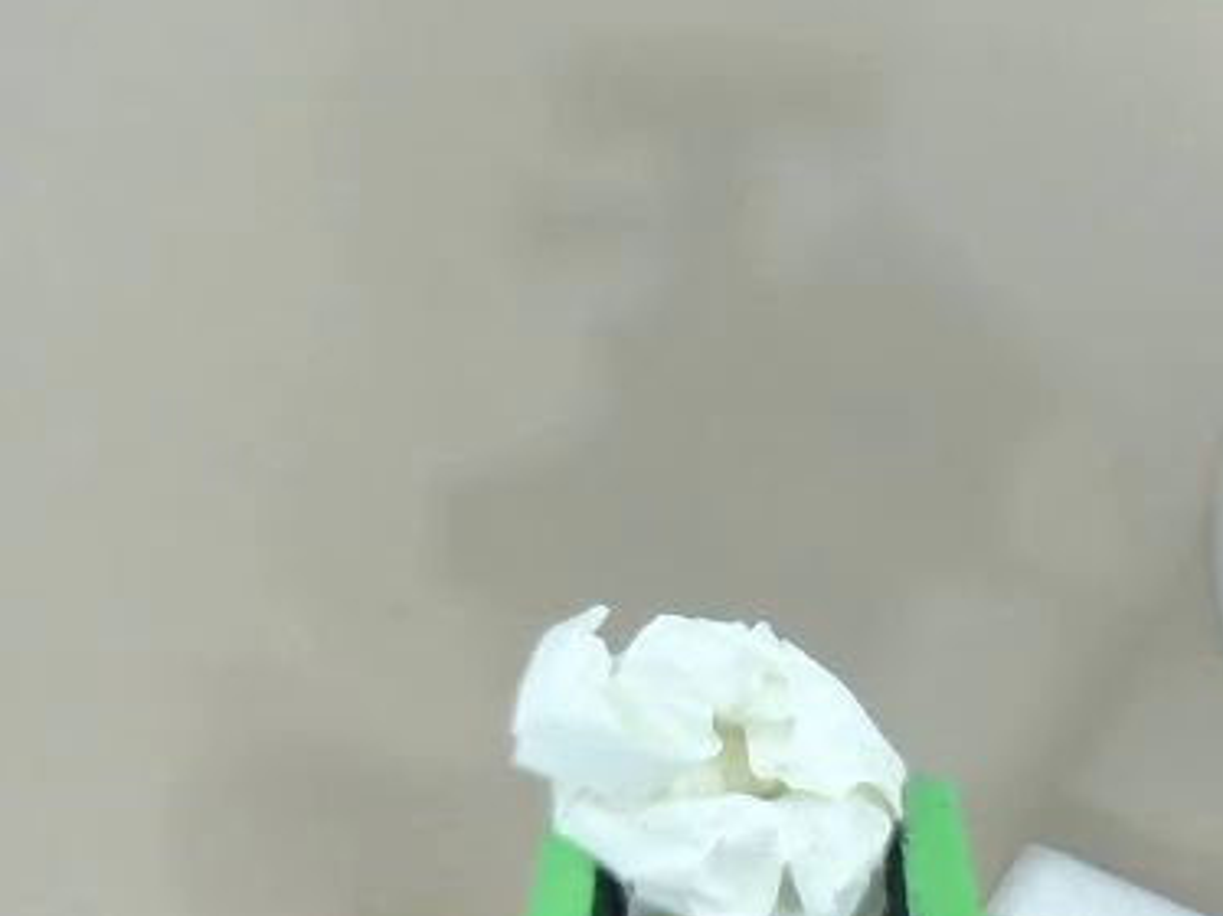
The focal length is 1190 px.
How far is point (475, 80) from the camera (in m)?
0.29
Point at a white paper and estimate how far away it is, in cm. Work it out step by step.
Position in the image: (707, 757)
Opposite edges: (590, 851), (870, 725)
Apparent size = sqrt((870 - 590)^2 + (851 - 725)^2) = 307 px
True size: about 3.4 cm
Distance from the camera = focal length * true size / apparent size = 1190 * 3.4 / 307 = 13.2 cm
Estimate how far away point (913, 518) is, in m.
0.32
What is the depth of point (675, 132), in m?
0.29
